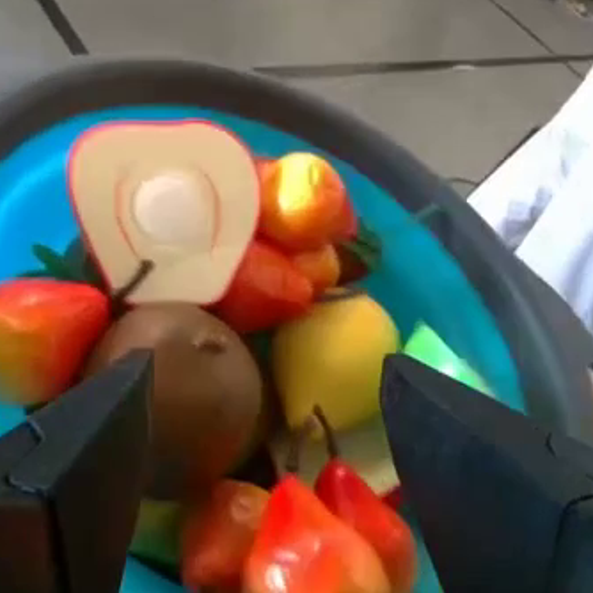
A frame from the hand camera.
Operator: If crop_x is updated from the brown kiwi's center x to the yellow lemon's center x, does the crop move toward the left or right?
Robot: right
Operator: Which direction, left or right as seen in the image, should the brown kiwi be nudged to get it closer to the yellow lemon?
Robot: right
